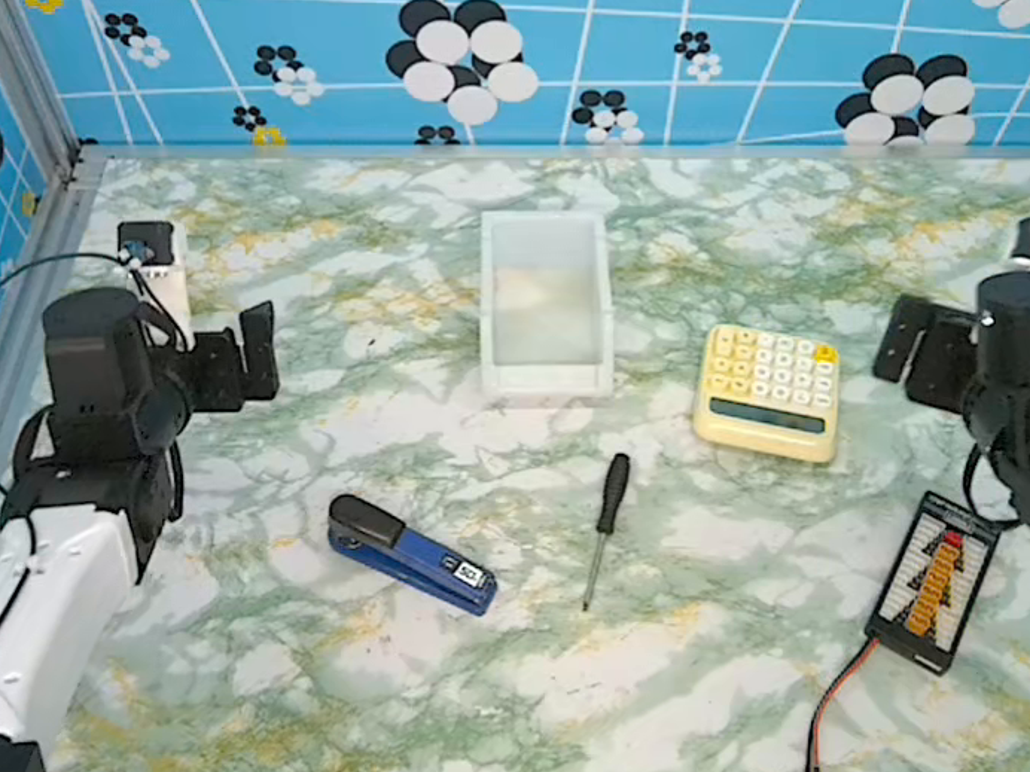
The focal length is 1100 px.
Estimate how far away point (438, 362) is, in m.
1.057
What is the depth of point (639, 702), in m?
0.854
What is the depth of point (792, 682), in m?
0.863
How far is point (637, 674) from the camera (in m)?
0.869
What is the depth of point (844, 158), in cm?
123.5
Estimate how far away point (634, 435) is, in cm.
100.4
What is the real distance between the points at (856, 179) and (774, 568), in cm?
47.7
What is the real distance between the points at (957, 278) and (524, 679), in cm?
59.5
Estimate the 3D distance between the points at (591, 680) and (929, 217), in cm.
61.7
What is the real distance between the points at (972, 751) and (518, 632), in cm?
35.5
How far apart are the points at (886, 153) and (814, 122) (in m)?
0.097
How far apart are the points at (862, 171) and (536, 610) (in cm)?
61.5
